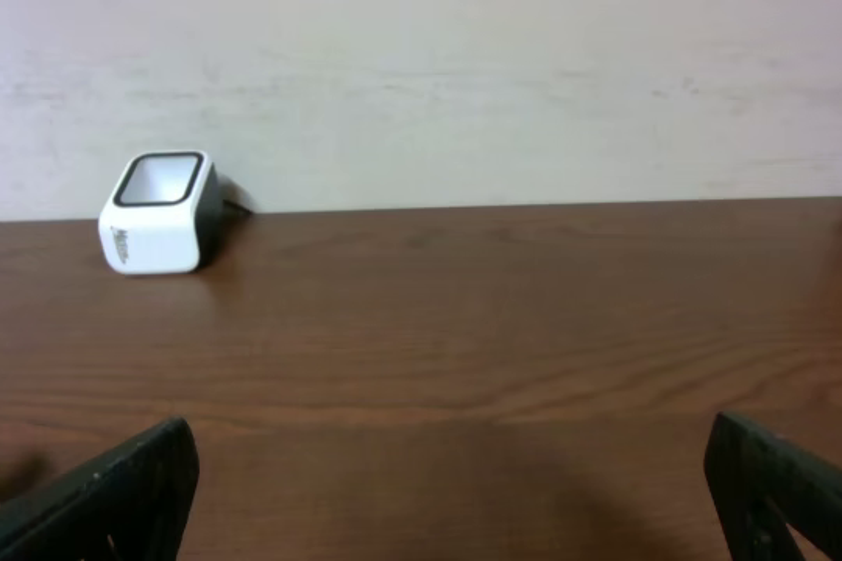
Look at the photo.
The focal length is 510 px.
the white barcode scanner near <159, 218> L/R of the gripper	left
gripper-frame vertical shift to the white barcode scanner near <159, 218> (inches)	3 down
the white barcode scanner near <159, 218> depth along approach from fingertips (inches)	14
